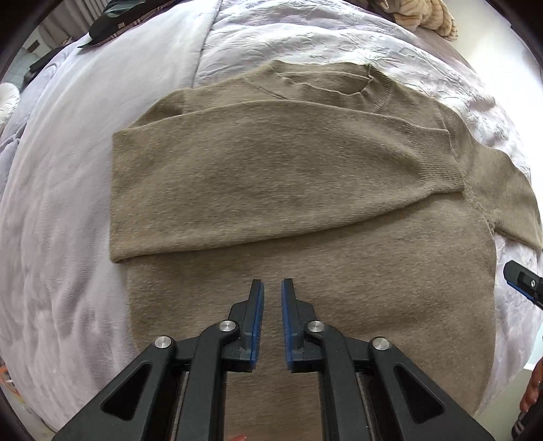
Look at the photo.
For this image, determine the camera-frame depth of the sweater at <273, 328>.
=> It's 15.7 centimeters away.
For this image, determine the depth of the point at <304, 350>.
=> It's 6.9 centimeters away.
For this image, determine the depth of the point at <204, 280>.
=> It's 16.9 centimeters away.
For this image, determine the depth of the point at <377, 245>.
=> It's 18.0 centimeters away.
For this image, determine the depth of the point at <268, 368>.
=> It's 14.4 centimeters away.
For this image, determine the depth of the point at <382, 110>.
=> It's 21.3 centimeters away.
